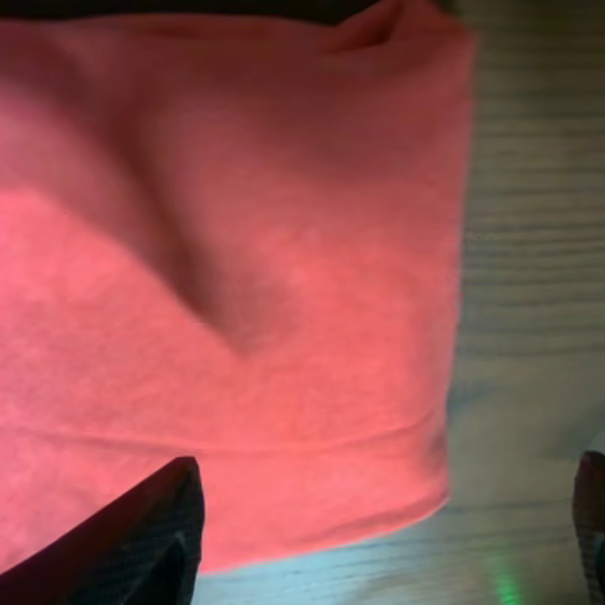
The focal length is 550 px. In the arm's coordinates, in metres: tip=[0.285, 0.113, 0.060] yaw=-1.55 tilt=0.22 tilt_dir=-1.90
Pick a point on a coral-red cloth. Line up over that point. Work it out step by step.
Coral-red cloth: at (157, 187)
Where the gripper would land: (349, 363)
Error right in the image ≈ -0.036 m
Error up in the image ≈ 0.045 m
Image right, in the arm's axes = (cos(yaw), sin(yaw)) = (cos(-1.55), sin(-1.55)) = (0.021, -1.000)
Image up, in the arm's axes = (-sin(yaw), cos(yaw)) = (1.000, 0.021)
Move = error right × image right + error up × image up = -0.036 × (0.021, -1.000) + 0.045 × (1.000, 0.021) = (0.044, 0.037) m
Goal = tip + move = (0.285, 0.113) + (0.044, 0.037) = (0.329, 0.150) m
Distance to move = √(0.044² + 0.037²) = 0.057 m
Lined up before moving (within 0.02 m)? 0.057 ≥ 0.02, so no
